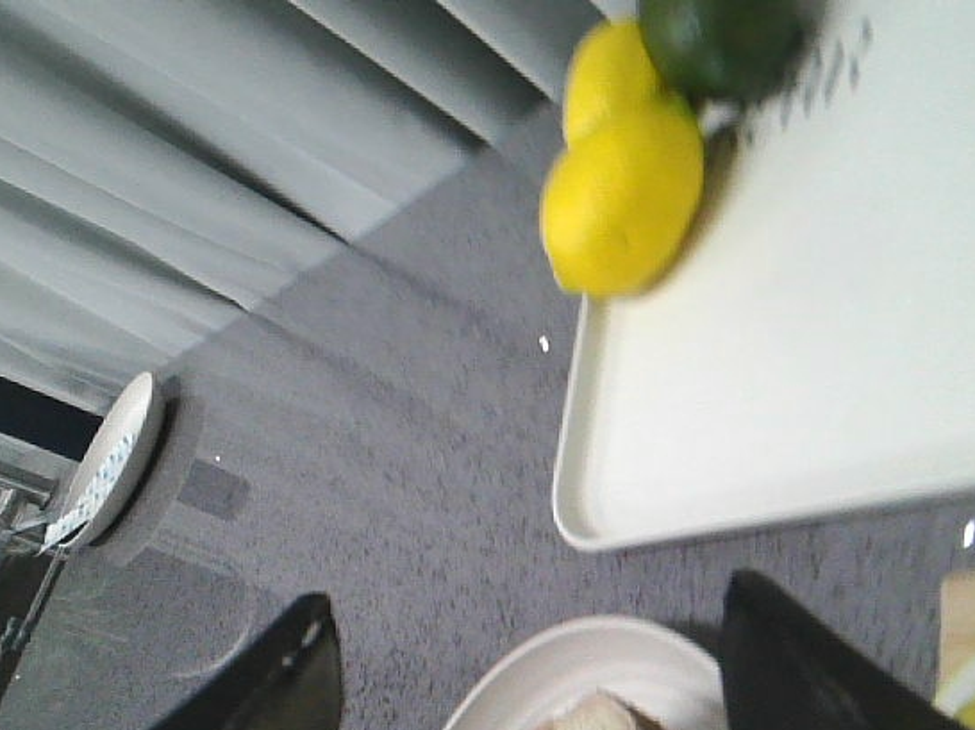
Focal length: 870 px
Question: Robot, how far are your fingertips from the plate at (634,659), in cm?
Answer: 18.3

